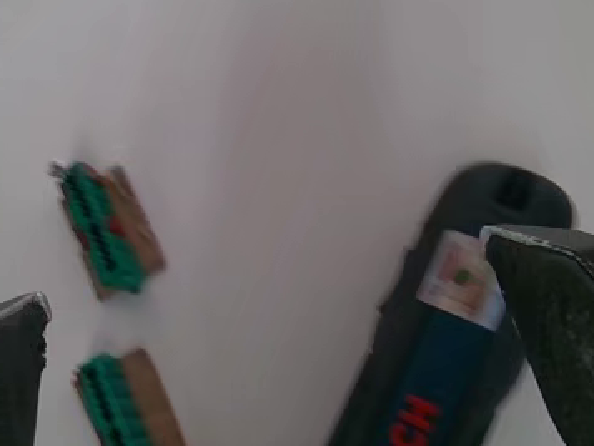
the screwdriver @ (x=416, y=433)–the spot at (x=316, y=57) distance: 11.0 centimetres.
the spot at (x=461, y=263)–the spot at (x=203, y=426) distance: 8.1 centimetres.
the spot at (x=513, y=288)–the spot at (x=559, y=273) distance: 1.4 centimetres.
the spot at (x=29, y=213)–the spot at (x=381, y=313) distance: 11.3 centimetres.
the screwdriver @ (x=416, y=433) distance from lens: 15.6 centimetres.
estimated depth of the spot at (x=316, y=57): 20.0 centimetres.
